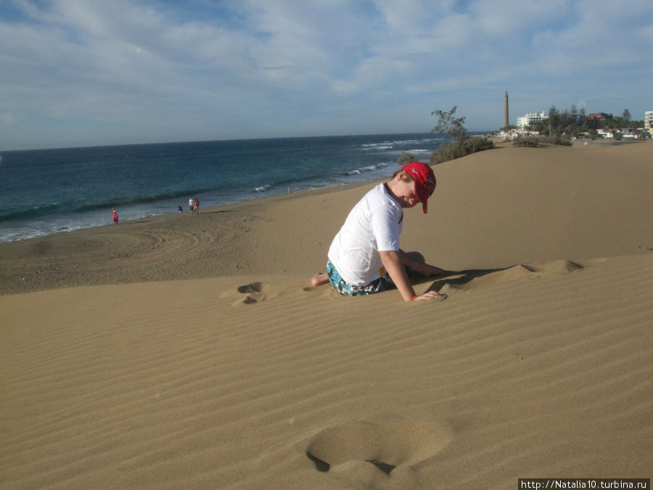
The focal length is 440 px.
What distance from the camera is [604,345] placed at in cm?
256

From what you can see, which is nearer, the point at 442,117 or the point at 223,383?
the point at 223,383

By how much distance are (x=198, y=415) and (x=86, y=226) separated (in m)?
20.2

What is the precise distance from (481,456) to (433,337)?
46.3 inches

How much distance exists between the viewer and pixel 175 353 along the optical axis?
3646mm

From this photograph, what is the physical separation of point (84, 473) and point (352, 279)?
254 centimetres

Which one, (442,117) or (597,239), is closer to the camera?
(597,239)

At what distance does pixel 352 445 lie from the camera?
2055mm

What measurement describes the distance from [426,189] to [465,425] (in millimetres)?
2055

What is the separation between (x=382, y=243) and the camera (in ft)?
11.7

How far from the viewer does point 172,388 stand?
299 cm

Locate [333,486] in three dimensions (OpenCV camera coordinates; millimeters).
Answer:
(28, 988, 1786)

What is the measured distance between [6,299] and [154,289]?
3206mm

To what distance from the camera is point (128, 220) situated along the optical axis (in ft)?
66.8

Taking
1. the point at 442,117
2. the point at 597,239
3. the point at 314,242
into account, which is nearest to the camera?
the point at 597,239

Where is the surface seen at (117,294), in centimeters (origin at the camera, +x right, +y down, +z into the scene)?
(-327, 77, 685)

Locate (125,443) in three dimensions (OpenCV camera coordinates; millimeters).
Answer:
(-1105, 1095, 2406)

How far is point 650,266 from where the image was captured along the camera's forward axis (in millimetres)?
3932

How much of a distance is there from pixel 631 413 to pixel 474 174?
1181 cm

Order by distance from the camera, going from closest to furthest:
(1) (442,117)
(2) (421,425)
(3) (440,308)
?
(2) (421,425) → (3) (440,308) → (1) (442,117)

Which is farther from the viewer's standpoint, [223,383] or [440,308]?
[440,308]

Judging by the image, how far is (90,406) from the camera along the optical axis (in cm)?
299

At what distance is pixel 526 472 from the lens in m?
1.73
